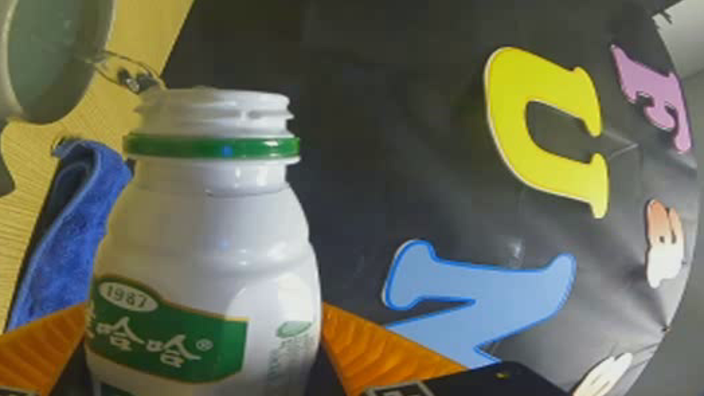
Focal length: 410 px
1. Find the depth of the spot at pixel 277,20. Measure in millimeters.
598 mm
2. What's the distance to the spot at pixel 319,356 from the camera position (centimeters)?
11.4 cm
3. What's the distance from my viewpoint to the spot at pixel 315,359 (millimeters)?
115 mm
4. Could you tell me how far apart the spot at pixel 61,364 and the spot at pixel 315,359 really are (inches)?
2.9 in
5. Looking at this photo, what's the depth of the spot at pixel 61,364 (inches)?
3.0 in
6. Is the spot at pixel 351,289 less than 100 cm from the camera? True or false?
true
